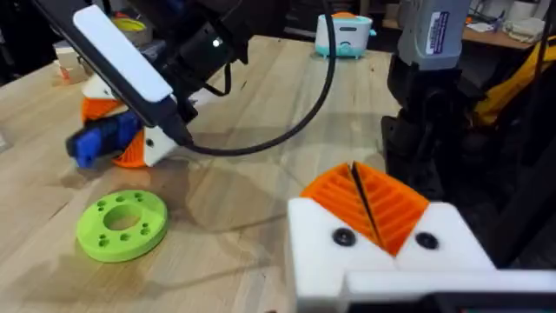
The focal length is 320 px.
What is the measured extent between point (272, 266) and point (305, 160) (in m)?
0.186

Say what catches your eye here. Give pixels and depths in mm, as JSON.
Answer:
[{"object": "white holder blocks", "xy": [381, 260], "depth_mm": 106}, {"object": "screwdriver", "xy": [99, 143], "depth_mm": 395}]

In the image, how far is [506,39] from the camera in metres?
1.574

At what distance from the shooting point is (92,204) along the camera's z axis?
346mm

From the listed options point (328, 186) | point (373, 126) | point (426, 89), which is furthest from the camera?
point (373, 126)

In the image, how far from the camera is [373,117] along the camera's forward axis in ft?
1.901

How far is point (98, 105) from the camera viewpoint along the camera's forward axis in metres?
0.397

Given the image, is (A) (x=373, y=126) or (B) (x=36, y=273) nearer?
(B) (x=36, y=273)

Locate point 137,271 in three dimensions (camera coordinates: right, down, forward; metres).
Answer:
(-0.134, 0.109, 0.308)

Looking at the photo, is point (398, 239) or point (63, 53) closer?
point (398, 239)

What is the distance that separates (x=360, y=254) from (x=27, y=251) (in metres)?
0.353

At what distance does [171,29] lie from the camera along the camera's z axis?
336mm

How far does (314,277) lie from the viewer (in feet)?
0.328

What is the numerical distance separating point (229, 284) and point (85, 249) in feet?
0.469

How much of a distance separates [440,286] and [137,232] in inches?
11.82

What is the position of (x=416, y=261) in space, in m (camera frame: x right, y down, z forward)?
(0.048, 0.035, 0.108)

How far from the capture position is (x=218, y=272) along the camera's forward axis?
0.312 metres

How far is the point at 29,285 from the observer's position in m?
0.290
